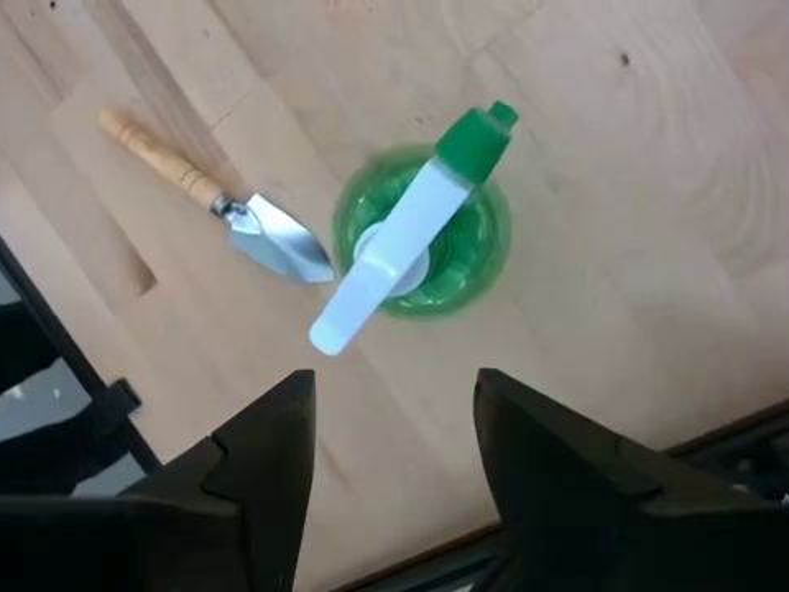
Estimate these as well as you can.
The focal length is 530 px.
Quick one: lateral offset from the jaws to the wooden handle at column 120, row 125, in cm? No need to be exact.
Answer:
Something like 15 cm to the left.
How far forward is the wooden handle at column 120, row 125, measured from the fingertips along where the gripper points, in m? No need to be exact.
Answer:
Around 0.25 m to go.
